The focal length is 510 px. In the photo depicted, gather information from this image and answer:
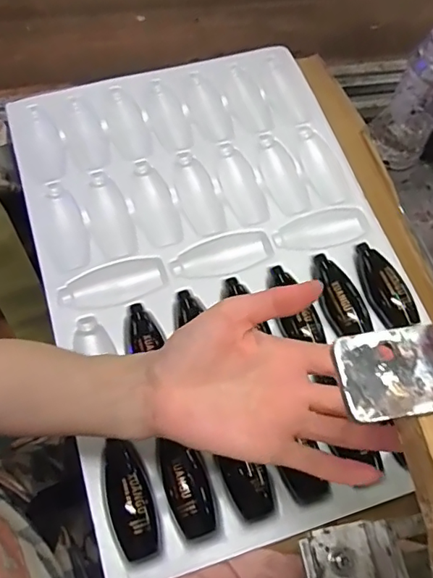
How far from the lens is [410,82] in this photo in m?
0.551

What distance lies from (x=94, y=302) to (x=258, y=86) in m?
0.349

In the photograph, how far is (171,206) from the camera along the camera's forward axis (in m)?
0.566

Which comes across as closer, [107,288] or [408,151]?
[107,288]

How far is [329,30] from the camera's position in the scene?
2.768 ft

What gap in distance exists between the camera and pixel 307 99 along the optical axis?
0.648 m

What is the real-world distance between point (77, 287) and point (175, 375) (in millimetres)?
267

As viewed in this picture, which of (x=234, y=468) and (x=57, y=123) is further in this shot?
(x=57, y=123)

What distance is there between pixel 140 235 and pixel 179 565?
31.6cm

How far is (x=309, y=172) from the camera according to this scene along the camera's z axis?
1.980ft

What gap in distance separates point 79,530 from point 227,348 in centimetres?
42.4

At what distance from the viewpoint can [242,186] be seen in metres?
0.585

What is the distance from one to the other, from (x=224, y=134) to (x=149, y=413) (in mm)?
413

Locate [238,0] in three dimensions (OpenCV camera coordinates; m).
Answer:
(0.036, -0.473, 0.837)

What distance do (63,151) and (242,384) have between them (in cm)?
42.0

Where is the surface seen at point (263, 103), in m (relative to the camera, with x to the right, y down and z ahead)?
(0.059, -0.231, 0.637)

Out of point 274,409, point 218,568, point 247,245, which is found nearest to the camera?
point 274,409

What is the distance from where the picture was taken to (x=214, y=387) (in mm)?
287

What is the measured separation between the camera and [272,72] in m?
0.662

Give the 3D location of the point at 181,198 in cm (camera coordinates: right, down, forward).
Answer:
(-4.0, -10.2, 57.3)

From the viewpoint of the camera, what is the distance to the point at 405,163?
0.648 meters

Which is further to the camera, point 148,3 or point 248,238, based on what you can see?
point 148,3

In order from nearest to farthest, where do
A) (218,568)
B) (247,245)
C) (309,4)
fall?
(218,568)
(247,245)
(309,4)
